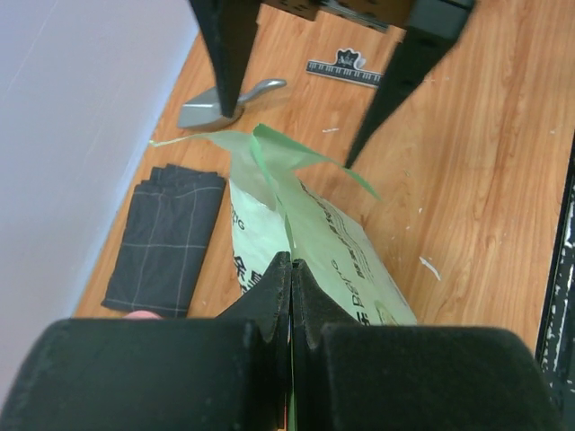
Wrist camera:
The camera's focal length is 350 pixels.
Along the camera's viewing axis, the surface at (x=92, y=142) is 659 mm out.
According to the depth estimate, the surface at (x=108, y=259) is 664 mm from the camera.
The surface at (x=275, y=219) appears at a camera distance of 197 mm.
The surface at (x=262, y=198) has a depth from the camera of 201 mm.
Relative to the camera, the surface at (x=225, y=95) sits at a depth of 232 mm.
